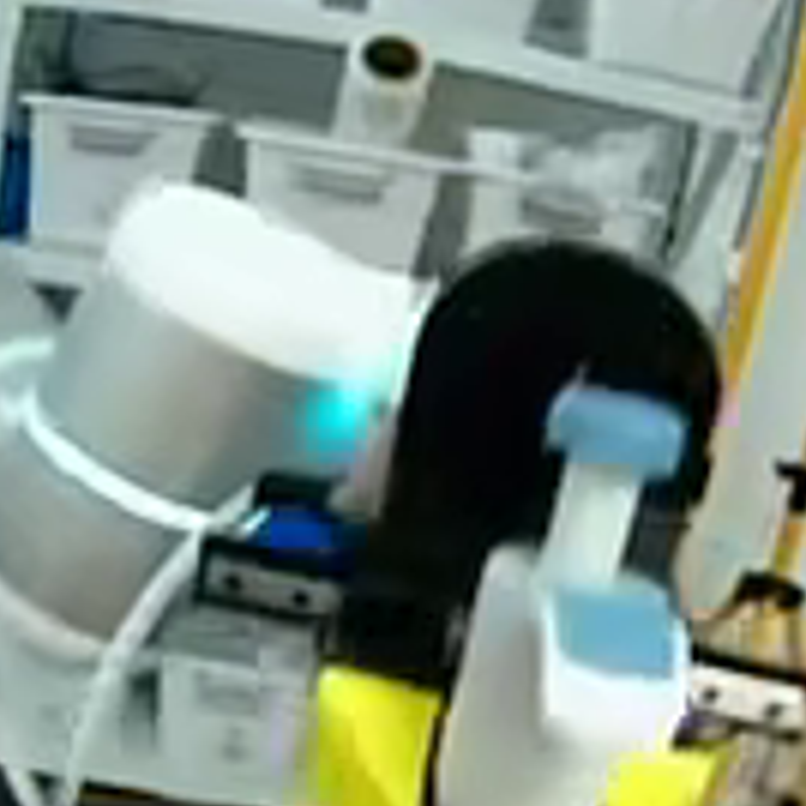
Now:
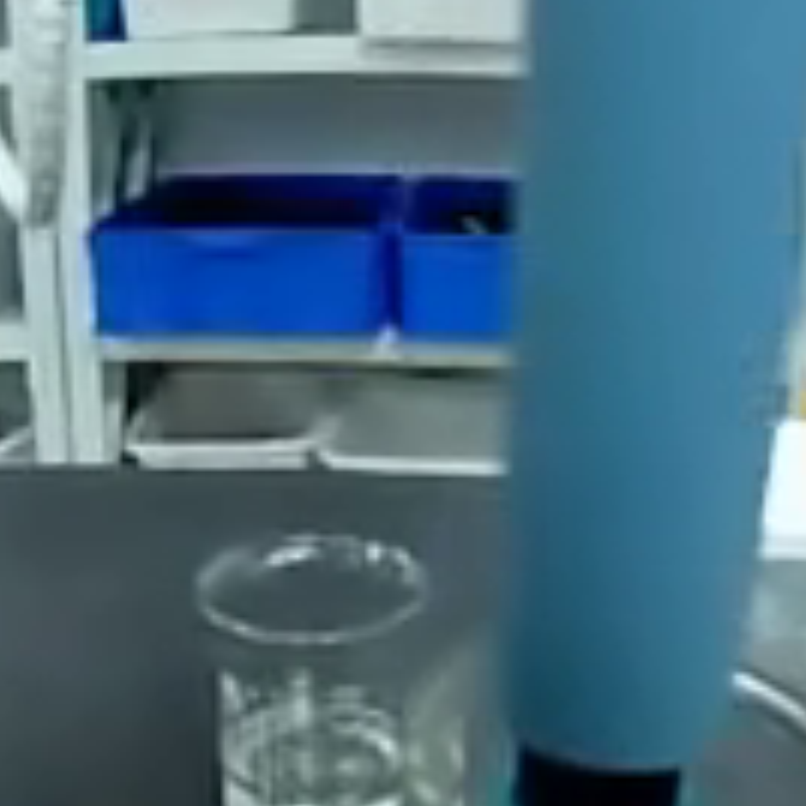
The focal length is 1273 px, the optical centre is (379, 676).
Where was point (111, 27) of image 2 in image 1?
[13, 227]
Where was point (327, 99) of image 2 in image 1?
hidden
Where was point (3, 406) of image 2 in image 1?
out of view
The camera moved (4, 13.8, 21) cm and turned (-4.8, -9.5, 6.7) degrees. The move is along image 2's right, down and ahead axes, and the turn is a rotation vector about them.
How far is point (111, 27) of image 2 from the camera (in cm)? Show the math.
In image 1: (13, 227)
Lens distortion: too large to triangulate
Depth by eye: about 165.6 cm
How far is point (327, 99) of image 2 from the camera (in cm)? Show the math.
In image 1: hidden, so can't triangulate
Depth by eye: about 208.5 cm
